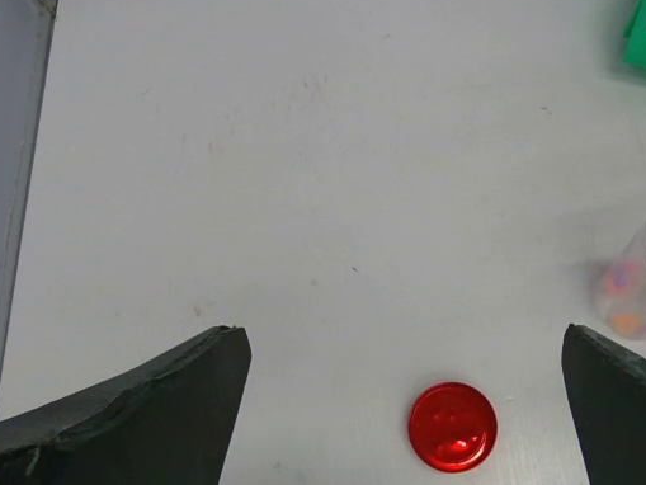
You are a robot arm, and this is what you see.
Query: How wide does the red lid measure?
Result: The width of the red lid is 0.063 metres.
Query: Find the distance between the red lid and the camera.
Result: The range from the camera to the red lid is 0.399 metres.
